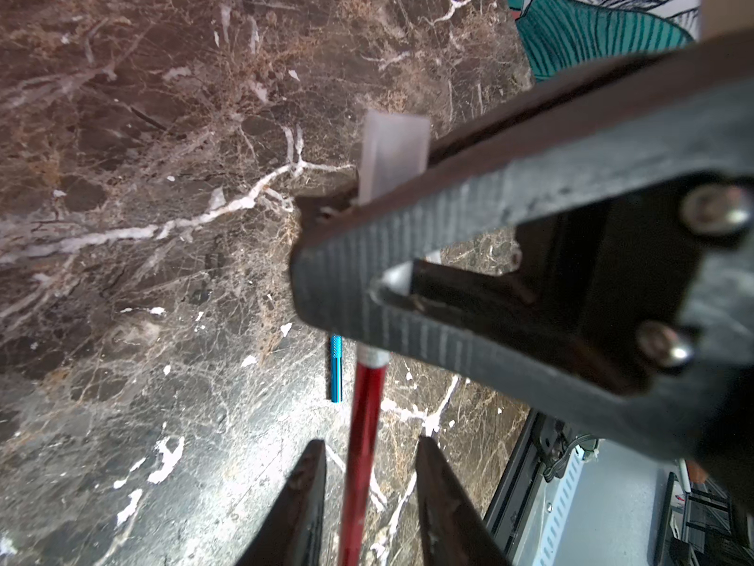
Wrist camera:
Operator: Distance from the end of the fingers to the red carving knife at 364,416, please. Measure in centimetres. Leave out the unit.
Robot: 2.4
